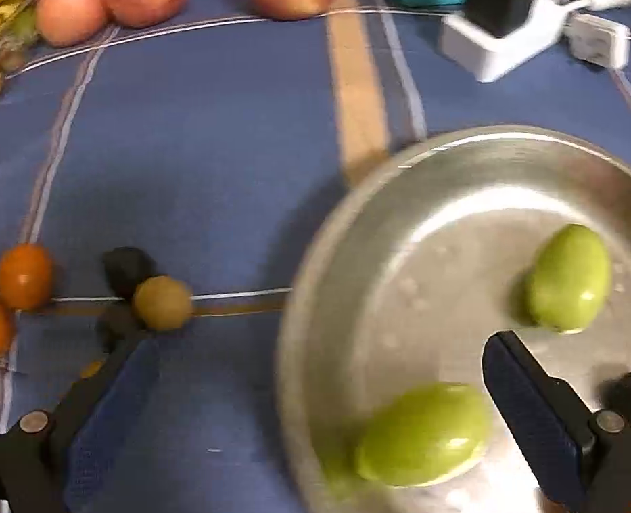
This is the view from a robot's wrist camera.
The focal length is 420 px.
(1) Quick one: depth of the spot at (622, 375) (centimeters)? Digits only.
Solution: 16.4
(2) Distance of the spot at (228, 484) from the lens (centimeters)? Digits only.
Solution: 15.8
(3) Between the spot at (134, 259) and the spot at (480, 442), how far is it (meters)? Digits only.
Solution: 0.170
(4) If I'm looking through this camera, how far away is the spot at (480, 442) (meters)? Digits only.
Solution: 0.135
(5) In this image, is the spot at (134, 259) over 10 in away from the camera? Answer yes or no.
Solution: No
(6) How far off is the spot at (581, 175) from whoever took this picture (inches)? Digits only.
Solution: 7.5
